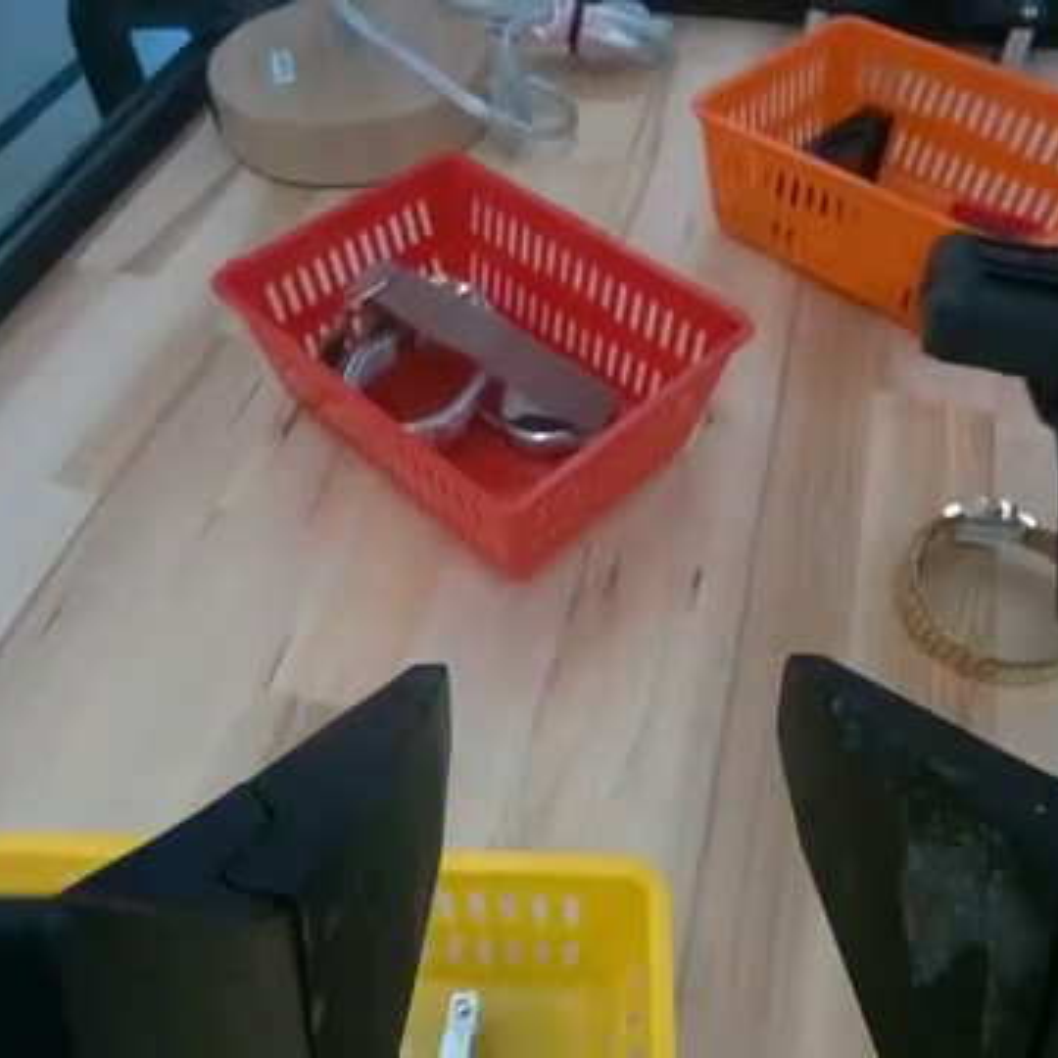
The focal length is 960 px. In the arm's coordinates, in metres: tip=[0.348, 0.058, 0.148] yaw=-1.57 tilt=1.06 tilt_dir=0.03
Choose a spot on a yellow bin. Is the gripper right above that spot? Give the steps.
Yellow bin: at (548, 927)
Where the gripper would land: (616, 994)
Gap right in the picture ~ -0.015 m
Gap up in the picture ~ 0.018 m
Picture right, in the arm's axes = (cos(yaw), sin(yaw)) = (cos(-1.57), sin(-1.57)) = (0.001, -1.000)
Picture up, in the arm's axes = (-sin(yaw), cos(yaw)) = (1.000, 0.001)
Move = gap right * picture right + gap up * picture up = -0.015 * (0.001, -1.000) + 0.018 * (1.000, 0.001) = (0.018, 0.015) m
Goal = tip + move = (0.348, 0.058) + (0.018, 0.015) = (0.366, 0.073) m
Distance to move = sqrt(0.018**2 + 0.015**2) = 0.023 m
Lined up (within 0.02 m)? 0.023 >= 0.02, so no
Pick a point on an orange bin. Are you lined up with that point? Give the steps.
Orange bin: at (1006, 148)
Where the gripper would land: (616, 994)
Gap right in the picture ~ 0.181 m
Gap up in the picture ~ 0.332 m
Picture right, in the arm's axes = (cos(yaw), sin(yaw)) = (cos(-1.57), sin(-1.57)) = (0.001, -1.000)
Picture up, in the arm's axes = (-sin(yaw), cos(yaw)) = (1.000, 0.001)
Move = gap right * picture right + gap up * picture up = 0.181 * (0.001, -1.000) + 0.332 * (1.000, 0.001) = (0.332, -0.181) m
Goal = tip + move = (0.348, 0.058) + (0.332, -0.181) = (0.680, -0.123) m
Distance to move = sqrt(0.332**2 + (-0.181)**2) = 0.378 m
Lined up (within 0.02 m)? 0.378 >= 0.02, so no
